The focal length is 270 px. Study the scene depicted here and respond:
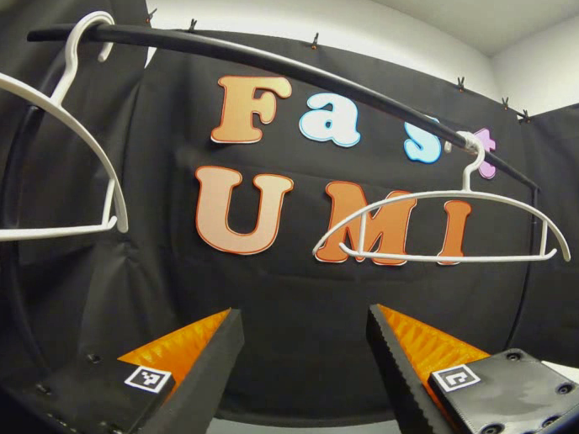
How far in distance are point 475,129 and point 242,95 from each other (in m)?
0.982

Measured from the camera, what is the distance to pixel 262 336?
886 mm

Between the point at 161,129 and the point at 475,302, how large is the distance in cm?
145.0

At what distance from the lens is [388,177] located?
926mm

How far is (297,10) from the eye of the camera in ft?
4.044

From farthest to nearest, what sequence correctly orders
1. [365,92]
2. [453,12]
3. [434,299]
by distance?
[453,12] → [434,299] → [365,92]

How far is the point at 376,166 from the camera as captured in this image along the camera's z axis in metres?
0.929

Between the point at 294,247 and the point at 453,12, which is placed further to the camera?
the point at 453,12

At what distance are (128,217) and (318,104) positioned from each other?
0.848m

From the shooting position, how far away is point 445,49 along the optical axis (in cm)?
142.0

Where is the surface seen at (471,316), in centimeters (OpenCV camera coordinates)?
(72.1, 48.9, 84.3)

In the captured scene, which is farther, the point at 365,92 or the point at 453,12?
the point at 453,12

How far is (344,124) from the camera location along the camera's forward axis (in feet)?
3.044

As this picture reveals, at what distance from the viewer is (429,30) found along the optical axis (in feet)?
4.563

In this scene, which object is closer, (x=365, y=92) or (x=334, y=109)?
(x=365, y=92)

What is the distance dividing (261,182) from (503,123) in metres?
1.139

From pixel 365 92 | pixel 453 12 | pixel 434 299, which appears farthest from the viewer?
pixel 453 12

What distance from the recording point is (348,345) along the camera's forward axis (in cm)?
87.8

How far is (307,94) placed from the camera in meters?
0.918

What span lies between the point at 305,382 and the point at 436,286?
0.653 metres

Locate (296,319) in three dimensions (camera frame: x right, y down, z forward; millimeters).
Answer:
(20, 411, 888)

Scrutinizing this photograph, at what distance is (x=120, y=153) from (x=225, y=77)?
0.523m

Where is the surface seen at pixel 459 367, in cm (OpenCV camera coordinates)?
(5.9, 6.5, 6.8)
